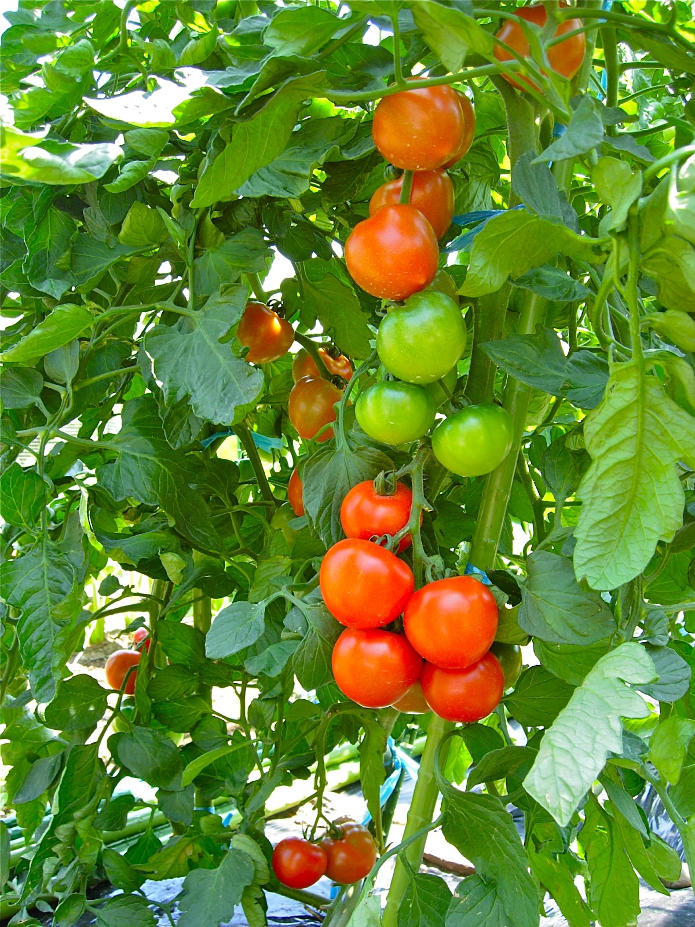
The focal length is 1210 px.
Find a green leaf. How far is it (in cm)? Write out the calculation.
Pixel: (588, 732)
Endpoints: (544, 807), (640, 646)
Size in pixels = sqrt((640 - 544)^2 + (807 - 646)^2) = 187 px
Actual size ≈ 10.7 cm
Distance from the camera = focal length * actual size / size in pixels = 1210 * 10.7 / 187 = 69.2 cm
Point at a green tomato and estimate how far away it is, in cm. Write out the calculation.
Pixel: (421, 338)
Endpoints: (394, 375), (452, 299)
Size in pixels = sqrt((452 - 394)^2 + (375 - 299)^2) = 96 px
Actual size ≈ 6.5 cm
Distance from the camera = focal length * actual size / size in pixels = 1210 * 6.5 / 96 = 81.9 cm
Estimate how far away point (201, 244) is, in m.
0.922
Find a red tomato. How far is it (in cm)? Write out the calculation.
Pixel: (392, 252)
Endpoints: (362, 288), (423, 215)
Size in pixels = sqrt((423 - 362)^2 + (288 - 215)^2) = 95 px
Actual size ≈ 6.5 cm
Distance from the camera = focal length * actual size / size in pixels = 1210 * 6.5 / 95 = 82.8 cm
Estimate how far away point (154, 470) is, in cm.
97.4
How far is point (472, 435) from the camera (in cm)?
83.1
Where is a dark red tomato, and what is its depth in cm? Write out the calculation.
Pixel: (452, 621)
Endpoints: (410, 642), (494, 600)
Size in pixels = sqrt((494 - 410)^2 + (642 - 600)^2) = 94 px
Actual size ≈ 6.3 cm
Distance from the camera = focal length * actual size / size in pixels = 1210 * 6.3 / 94 = 81.1 cm
